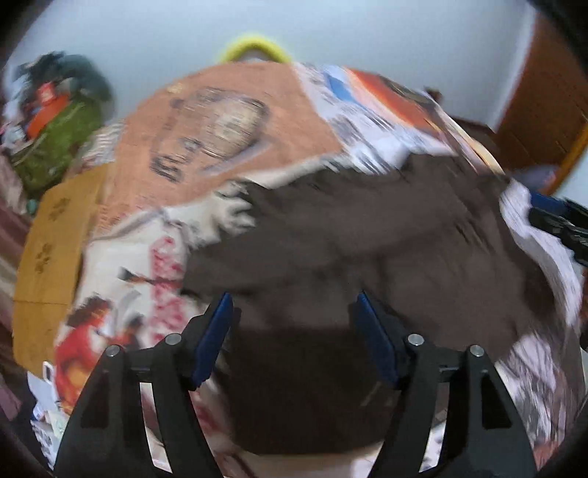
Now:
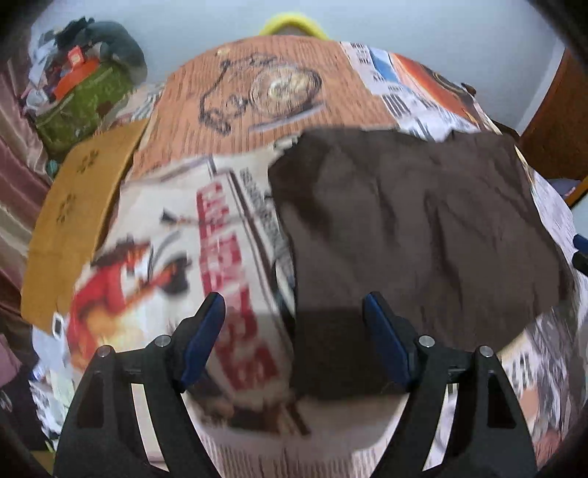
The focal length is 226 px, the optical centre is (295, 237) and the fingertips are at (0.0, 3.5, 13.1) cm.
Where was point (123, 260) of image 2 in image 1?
[91, 319]
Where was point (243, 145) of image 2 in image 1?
[193, 193]
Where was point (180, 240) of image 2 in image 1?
[137, 299]
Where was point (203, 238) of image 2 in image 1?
[156, 296]
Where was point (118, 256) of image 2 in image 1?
[87, 315]
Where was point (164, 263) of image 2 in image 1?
[124, 323]
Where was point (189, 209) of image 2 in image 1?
[143, 266]
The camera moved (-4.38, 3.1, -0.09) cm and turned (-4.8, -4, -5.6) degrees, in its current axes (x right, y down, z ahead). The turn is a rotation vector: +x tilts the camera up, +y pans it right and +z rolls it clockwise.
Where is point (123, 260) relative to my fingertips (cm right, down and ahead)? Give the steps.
Match in image 1: (91, 319)
Lens distortion: too large to triangulate
Depth by eye ≈ 18.5 cm
Right of the camera ≈ -17.8 cm
Down from the camera ≈ 2.3 cm
Offset = (right, down, depth) - fingertips = (-17.8, 2.3, 18.5) - (0.0, 3.5, 13.1) = (-17.8, -1.2, 5.4) cm
If I closed now, would that point be between the fingertips? no
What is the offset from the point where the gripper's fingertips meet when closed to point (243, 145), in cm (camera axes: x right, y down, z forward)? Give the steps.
Match in image 1: (193, 193)
Lens distortion: too large to triangulate
Depth by eye ≈ 30.9 cm
Right of the camera ≈ -7.6 cm
Down from the camera ≈ -13.7 cm
Offset = (right, down, depth) - fingertips = (-7.6, -13.7, 30.9) - (0.0, 3.5, 13.1) = (-7.6, -17.2, 17.8) cm
If I closed now, would that point be between the fingertips? no
